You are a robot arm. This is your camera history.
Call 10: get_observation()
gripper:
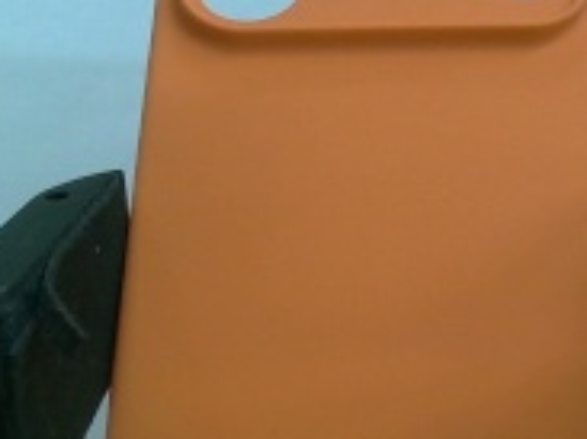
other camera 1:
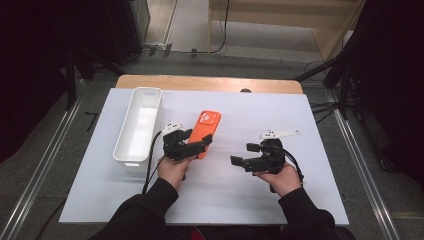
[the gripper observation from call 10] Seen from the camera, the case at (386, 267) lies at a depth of 8 centimetres.
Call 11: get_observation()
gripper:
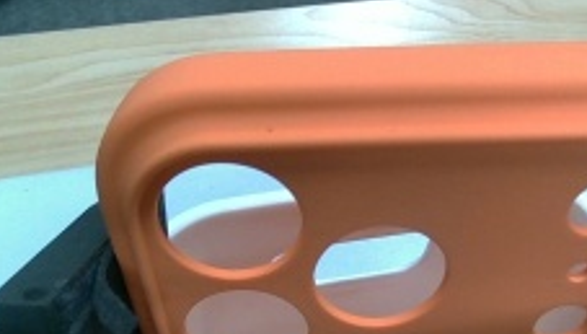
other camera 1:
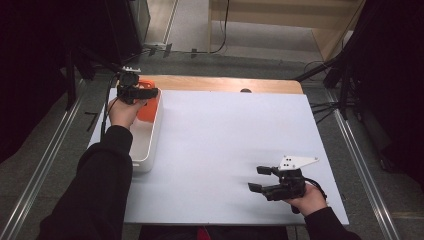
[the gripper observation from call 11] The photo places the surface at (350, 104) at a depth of 6 centimetres.
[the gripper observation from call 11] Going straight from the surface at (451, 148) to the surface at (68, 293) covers 5 centimetres.
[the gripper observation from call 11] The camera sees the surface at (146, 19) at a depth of 131 centimetres.
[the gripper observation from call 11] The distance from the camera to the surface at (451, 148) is 6 centimetres.
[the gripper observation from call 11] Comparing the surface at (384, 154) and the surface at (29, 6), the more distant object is the surface at (29, 6).
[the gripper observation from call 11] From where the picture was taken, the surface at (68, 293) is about 7 centimetres away.
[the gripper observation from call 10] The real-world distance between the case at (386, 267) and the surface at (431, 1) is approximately 4 centimetres.
